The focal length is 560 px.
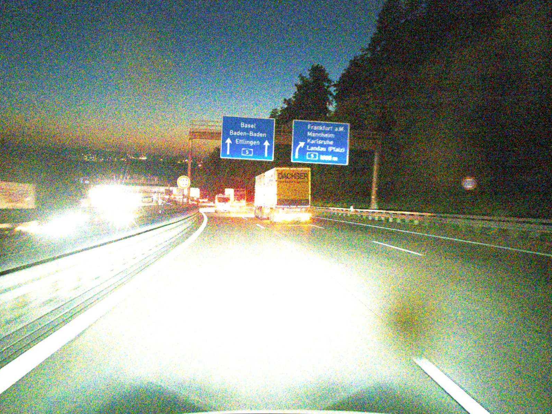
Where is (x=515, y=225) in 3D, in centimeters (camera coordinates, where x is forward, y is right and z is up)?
(2680, 1142, -85)

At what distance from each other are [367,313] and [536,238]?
19201 millimetres

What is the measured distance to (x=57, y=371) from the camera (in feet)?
16.8

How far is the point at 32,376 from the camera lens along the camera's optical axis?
16.4ft

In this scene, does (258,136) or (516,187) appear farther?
(258,136)

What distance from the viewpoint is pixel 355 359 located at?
18.2ft

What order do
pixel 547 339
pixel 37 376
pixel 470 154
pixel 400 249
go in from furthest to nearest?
pixel 470 154 > pixel 400 249 > pixel 547 339 > pixel 37 376

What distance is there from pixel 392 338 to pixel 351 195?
63975mm

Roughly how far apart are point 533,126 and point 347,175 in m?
40.4

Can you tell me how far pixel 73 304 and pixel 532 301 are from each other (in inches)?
283

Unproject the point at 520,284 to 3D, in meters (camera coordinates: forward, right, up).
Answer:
(10.86, 4.70, -1.41)

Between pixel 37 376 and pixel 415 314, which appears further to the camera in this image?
pixel 415 314

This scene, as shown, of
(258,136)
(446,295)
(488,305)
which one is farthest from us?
(258,136)

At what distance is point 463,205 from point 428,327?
3397 centimetres

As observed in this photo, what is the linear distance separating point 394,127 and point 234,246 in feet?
166

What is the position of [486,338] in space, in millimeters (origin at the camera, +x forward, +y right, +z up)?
(6568, 2459, -1467)

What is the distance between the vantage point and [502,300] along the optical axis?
9.02 m

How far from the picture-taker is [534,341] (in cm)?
635

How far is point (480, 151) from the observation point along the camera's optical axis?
131ft

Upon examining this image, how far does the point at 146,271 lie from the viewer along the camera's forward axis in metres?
12.6

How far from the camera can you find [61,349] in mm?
5872

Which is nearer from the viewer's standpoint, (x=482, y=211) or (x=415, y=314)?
(x=415, y=314)

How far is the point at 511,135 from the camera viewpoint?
1424 inches
